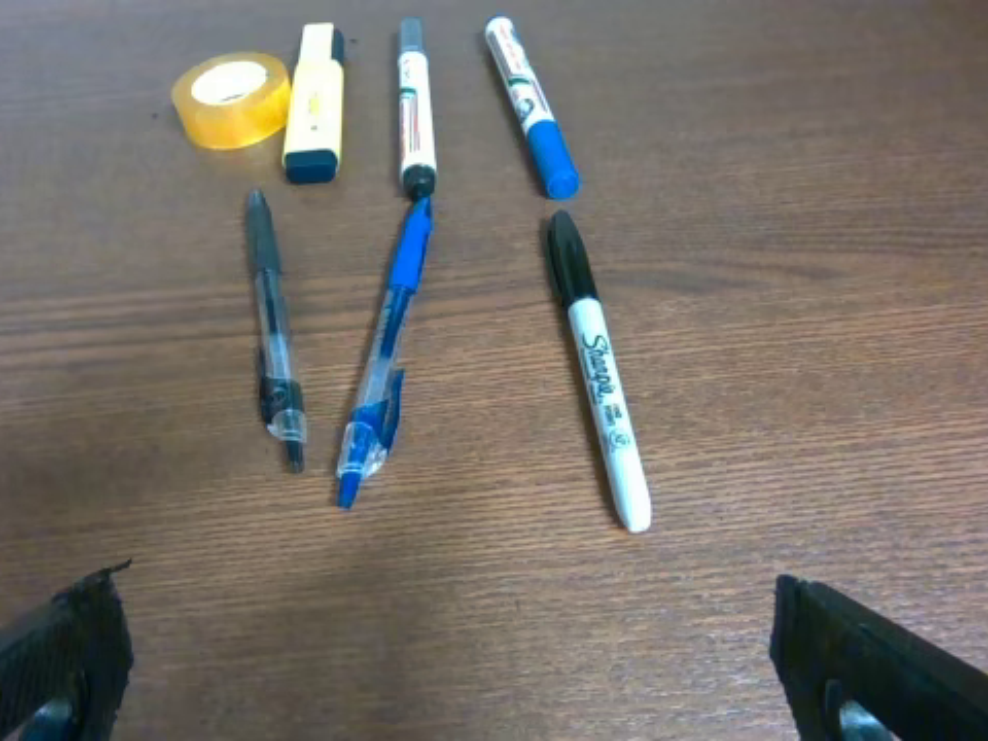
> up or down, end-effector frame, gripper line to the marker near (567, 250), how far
Moving 0.5cm up aligns it.
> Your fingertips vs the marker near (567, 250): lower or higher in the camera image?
The fingertips are lower in the camera image.
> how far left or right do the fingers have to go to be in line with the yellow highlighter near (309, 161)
6.8cm left, more or less.
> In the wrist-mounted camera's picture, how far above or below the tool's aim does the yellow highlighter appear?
3.1cm up in the tool frame.
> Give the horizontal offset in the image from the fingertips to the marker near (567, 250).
Maybe 4.2cm right.
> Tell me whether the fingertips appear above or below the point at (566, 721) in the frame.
The fingertips appear above the point at (566, 721) in the frame.
